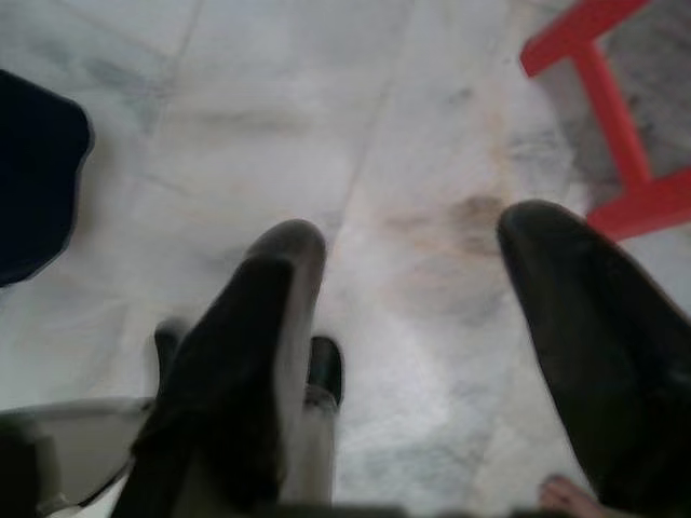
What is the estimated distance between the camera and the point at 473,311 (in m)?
0.643

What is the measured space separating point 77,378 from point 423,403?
0.512 metres

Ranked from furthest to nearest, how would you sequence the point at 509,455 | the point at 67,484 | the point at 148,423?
the point at 509,455
the point at 67,484
the point at 148,423

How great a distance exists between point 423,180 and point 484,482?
1.470ft

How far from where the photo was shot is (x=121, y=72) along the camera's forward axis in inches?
25.92

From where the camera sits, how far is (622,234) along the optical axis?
58.9 centimetres

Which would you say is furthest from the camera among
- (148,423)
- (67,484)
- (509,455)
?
(509,455)

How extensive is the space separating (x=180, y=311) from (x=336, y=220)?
0.265 m

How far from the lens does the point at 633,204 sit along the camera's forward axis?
551 mm

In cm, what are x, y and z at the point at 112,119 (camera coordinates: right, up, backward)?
(-35.5, 20.6, -65.5)

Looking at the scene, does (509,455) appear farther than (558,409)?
Yes

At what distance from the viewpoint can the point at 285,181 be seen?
2.131 ft

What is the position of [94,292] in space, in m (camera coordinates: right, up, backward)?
(-0.376, -0.055, -0.644)

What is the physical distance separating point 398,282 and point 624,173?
1.058 ft

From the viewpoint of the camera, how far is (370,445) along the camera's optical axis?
0.633 m

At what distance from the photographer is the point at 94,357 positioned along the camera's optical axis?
641 millimetres

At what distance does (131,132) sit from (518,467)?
75.5 cm

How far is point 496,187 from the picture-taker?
64.6 cm

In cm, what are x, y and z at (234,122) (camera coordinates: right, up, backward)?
(-17.0, 19.9, -65.3)

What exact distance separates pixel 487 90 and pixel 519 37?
0.310 ft

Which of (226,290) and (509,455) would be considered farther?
(509,455)

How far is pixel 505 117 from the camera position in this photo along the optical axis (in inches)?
25.60
